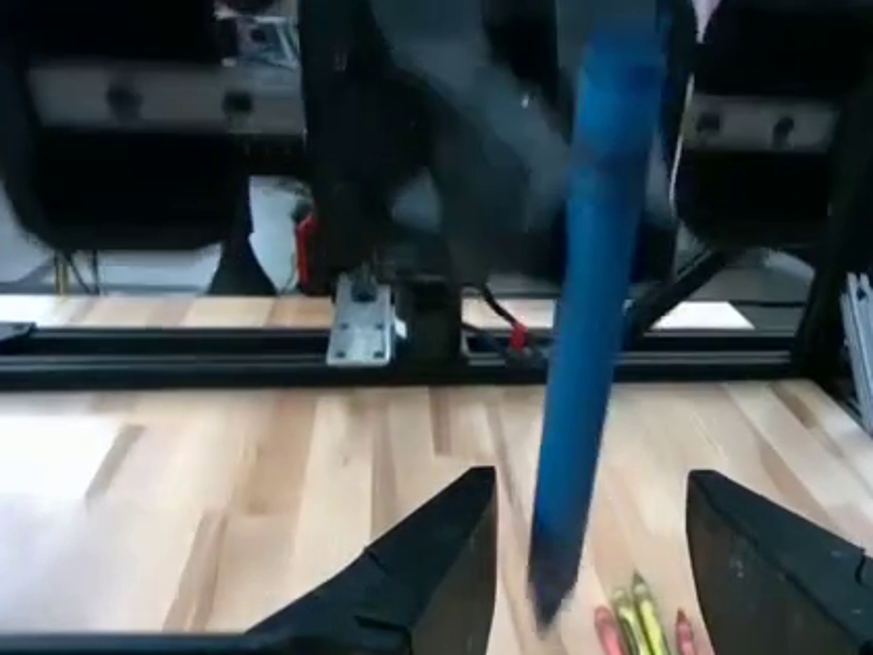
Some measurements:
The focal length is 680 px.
Operator: After spinning the image half a turn, is the red crayon located at (607, 631) on the left-hand side?
Robot: yes
Operator: Which side should I shove the red crayon located at (607, 631) from, right or left, so it slides out of the frame across the closer side edge?
Robot: left
